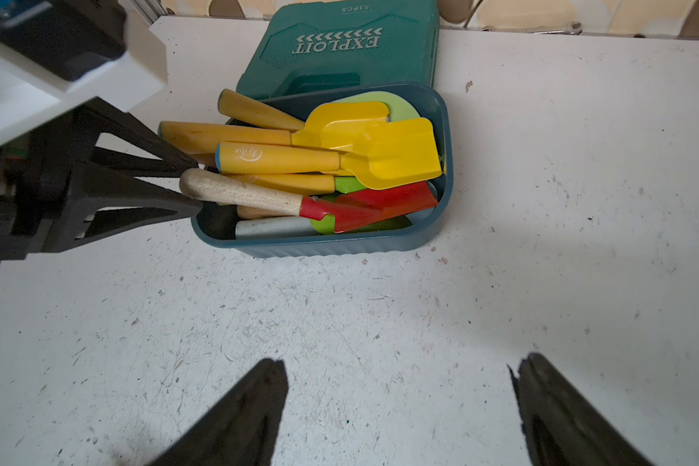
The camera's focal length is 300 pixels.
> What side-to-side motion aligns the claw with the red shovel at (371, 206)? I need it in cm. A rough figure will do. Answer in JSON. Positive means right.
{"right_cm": -2}
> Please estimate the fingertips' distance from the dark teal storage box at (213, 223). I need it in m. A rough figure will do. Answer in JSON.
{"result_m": 0.26}
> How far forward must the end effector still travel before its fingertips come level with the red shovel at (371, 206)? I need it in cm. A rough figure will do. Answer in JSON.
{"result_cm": 18}
